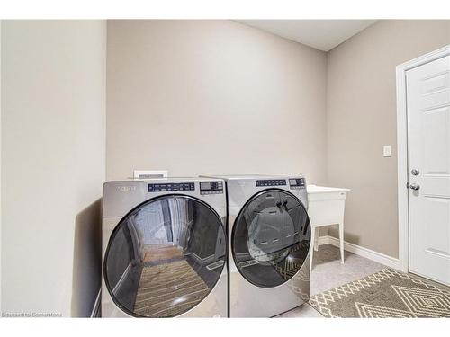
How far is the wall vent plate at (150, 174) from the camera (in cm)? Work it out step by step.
Endpoints: (133, 174), (168, 174)
Real size ≈ 31.8 cm
Size in pixels = 168 − 133 = 35 px
Focal length ≈ 200 px
Depth = focal length × real size ÷ size in pixels = 200 × 31.8 ÷ 35 = 181.7 cm
